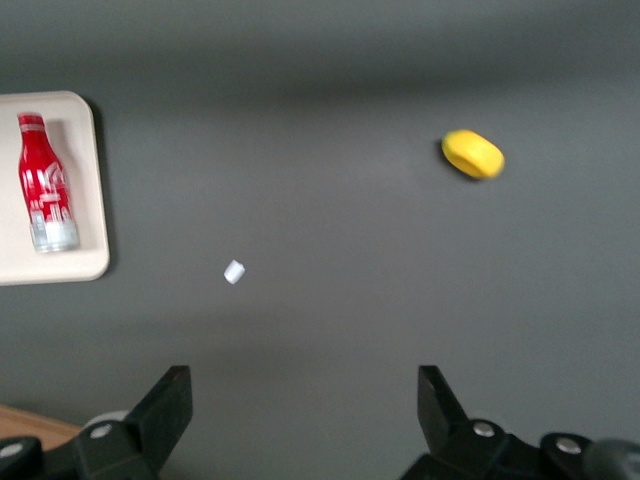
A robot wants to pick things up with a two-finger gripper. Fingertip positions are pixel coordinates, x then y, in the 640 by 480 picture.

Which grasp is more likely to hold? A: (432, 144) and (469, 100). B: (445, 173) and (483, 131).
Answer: B

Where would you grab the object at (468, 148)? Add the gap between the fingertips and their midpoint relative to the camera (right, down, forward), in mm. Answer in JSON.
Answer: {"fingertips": [[460, 187], [485, 128]], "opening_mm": 89, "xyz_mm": [210, -117, 543]}

